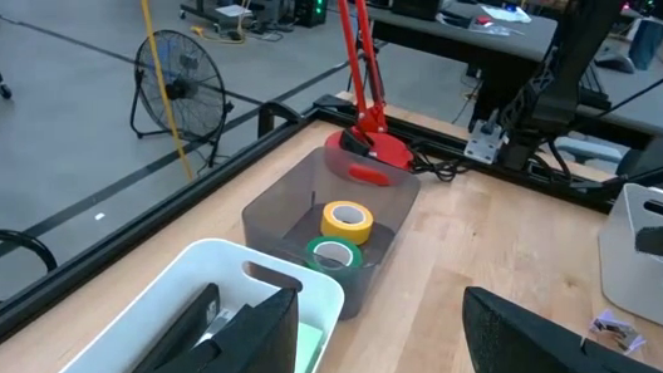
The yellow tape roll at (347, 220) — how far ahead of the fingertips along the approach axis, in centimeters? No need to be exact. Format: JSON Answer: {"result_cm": 37}
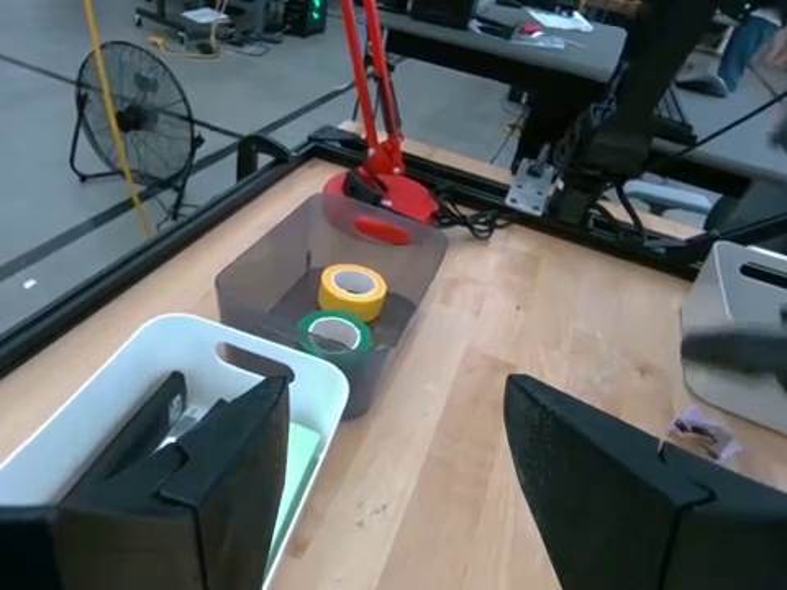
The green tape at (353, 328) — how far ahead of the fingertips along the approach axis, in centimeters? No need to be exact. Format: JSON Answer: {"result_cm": 31}
